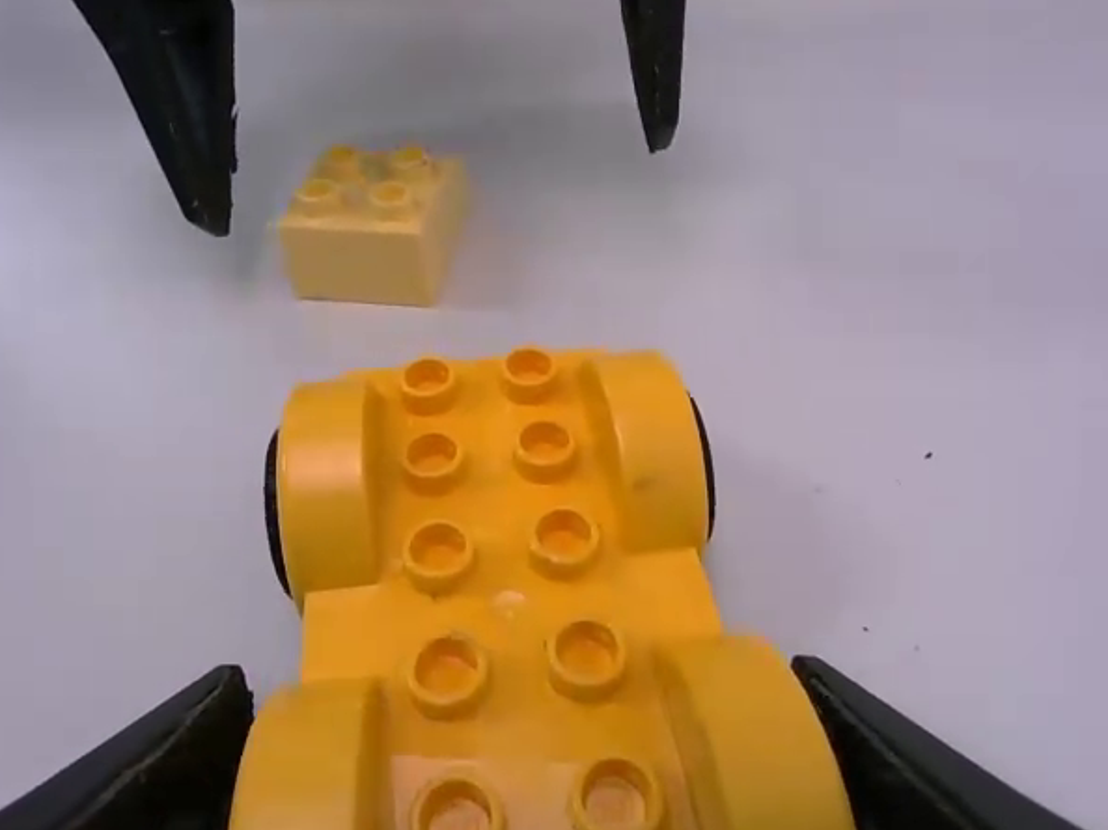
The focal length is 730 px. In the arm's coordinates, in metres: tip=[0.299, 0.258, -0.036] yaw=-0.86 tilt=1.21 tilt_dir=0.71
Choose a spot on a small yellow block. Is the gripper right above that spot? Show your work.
Small yellow block: at (372, 221)
Going straight down, the gripper lands at: (518, 703)
Offset right in the picture ≈ -0.031 m
Offset up in the picture ≈ 0.099 m
Picture right, in the arm's axes = (cos(yaw), sin(yaw)) = (cos(-0.86), sin(-0.86)) = (0.652, -0.758)
Picture up, in the arm's axes = (-sin(yaw), cos(yaw)) = (0.758, 0.652)
Move = offset right × picture right + offset up × picture up = -0.031 × (0.652, -0.758) + 0.099 × (0.758, 0.652) = (0.055, 0.088) m
Goal = tip + move = (0.299, 0.258) + (0.055, 0.088) = (0.354, 0.346) m
Length of the move = √(0.055² + 0.088²) = 0.104 m
Lined up (within 0.02 m)? 0.104 ≥ 0.02, so no
